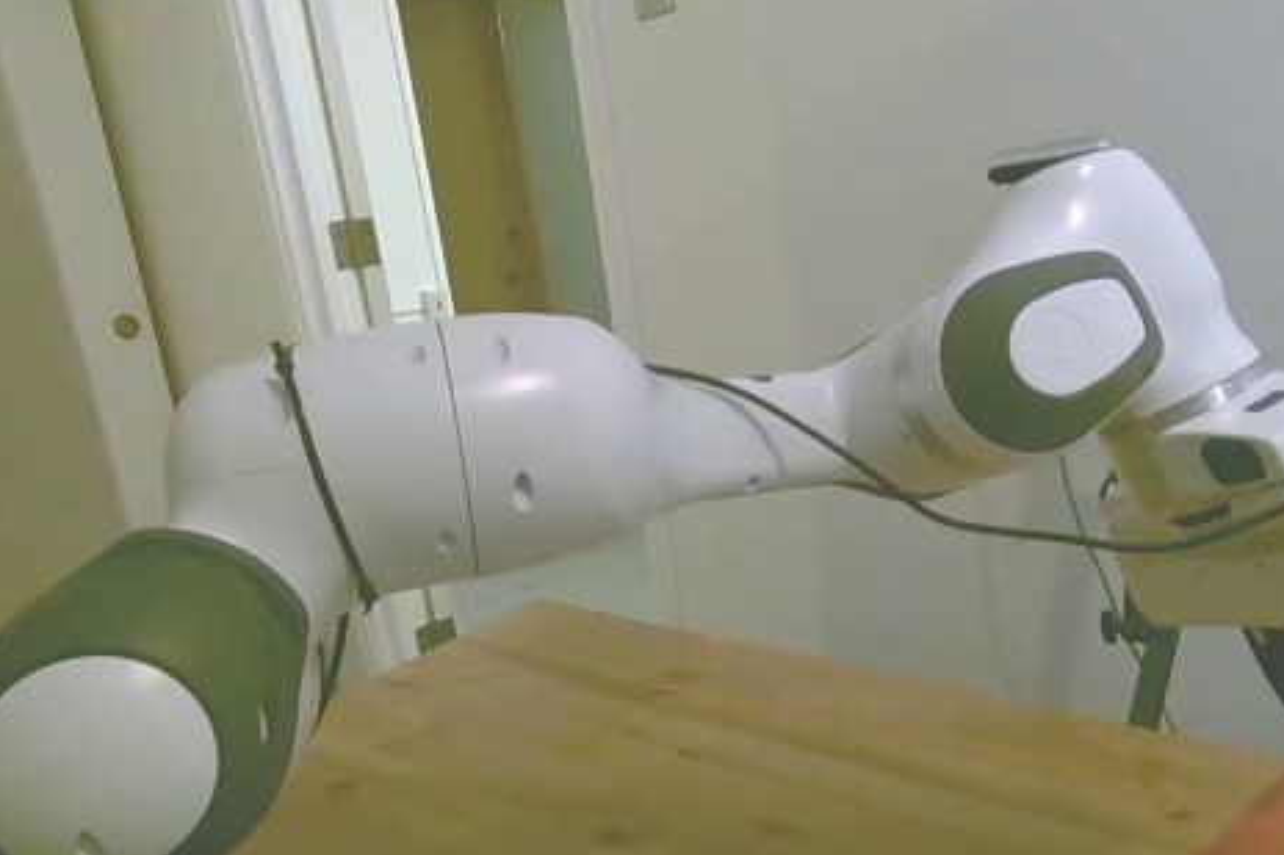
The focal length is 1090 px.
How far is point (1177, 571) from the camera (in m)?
0.59
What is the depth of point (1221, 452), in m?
0.49
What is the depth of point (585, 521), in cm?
43.7
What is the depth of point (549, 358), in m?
0.42
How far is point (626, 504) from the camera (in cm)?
44.8
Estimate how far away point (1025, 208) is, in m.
0.52
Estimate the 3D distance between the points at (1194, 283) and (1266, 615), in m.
0.17
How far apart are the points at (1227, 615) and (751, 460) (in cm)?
26.2
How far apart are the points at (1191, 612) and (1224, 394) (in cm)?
14.3
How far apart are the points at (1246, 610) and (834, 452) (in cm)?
22.3
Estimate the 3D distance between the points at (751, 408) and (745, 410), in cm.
0.4
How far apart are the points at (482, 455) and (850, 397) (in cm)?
24.1
